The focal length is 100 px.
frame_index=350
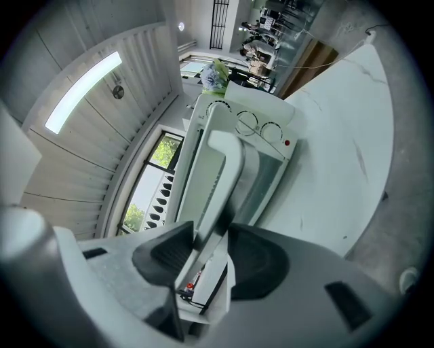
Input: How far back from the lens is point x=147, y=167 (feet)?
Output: 7.5
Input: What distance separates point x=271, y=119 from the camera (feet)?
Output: 0.6
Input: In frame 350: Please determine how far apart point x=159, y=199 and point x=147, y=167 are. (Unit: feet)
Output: 2.8
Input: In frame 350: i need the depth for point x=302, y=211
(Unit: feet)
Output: 0.5
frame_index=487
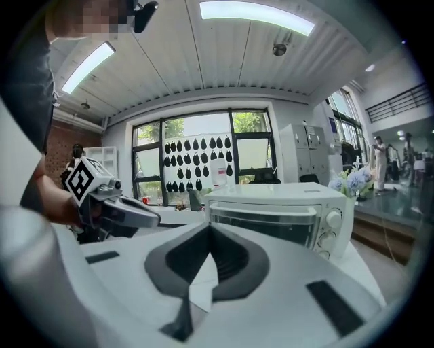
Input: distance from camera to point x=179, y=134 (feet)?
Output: 7.7
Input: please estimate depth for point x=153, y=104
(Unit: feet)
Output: 6.2
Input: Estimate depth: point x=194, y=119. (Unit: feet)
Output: 7.6
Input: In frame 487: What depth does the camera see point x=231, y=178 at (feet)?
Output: 7.2
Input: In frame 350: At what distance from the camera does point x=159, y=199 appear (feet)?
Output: 6.9
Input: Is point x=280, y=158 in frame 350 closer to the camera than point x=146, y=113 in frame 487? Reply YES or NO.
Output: YES
